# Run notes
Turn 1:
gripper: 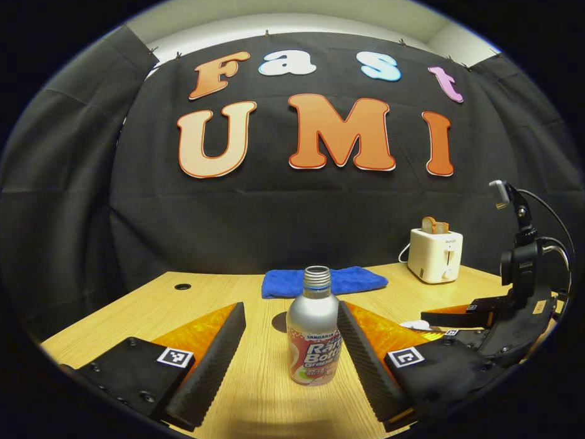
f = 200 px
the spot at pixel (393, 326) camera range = 9.8 centimeters
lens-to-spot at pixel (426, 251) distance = 51.3 centimeters
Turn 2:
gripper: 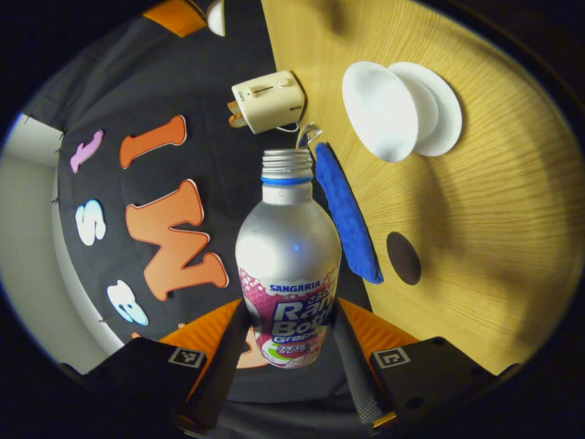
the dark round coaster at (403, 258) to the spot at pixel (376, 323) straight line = 20.6 centimeters
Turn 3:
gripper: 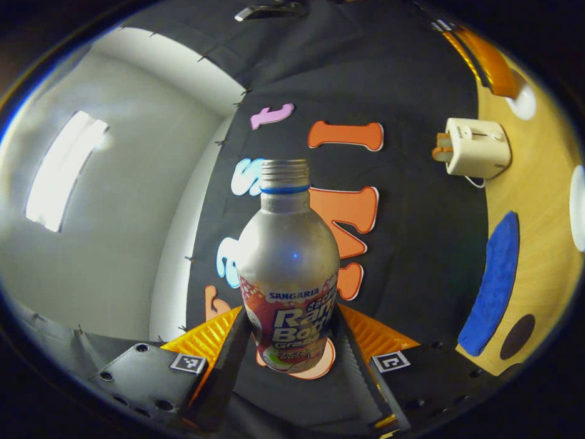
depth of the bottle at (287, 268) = 8.8 centimeters
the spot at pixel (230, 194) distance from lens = 90.3 centimeters
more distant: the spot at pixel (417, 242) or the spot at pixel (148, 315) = the spot at pixel (148, 315)
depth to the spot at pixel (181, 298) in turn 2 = 54.5 centimeters
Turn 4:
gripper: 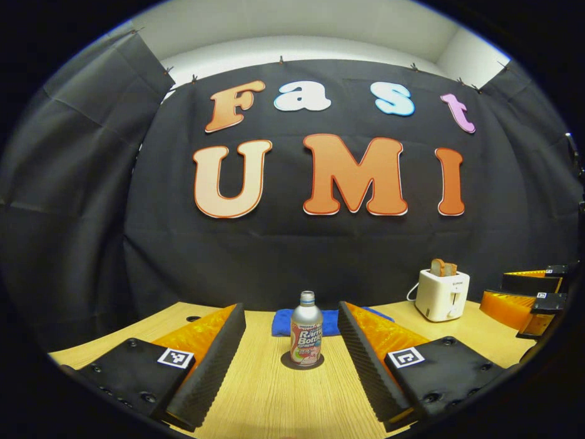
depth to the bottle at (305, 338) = 31.7 centimeters
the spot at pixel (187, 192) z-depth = 67.1 centimeters
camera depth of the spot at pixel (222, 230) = 65.1 centimeters
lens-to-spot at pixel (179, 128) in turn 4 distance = 71.3 centimeters
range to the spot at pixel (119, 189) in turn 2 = 51.5 centimeters
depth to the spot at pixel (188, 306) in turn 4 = 62.4 centimeters
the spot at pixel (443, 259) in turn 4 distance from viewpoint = 58.2 centimeters
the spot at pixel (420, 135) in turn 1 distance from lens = 57.3 centimeters
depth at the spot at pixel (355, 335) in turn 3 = 8.9 centimeters
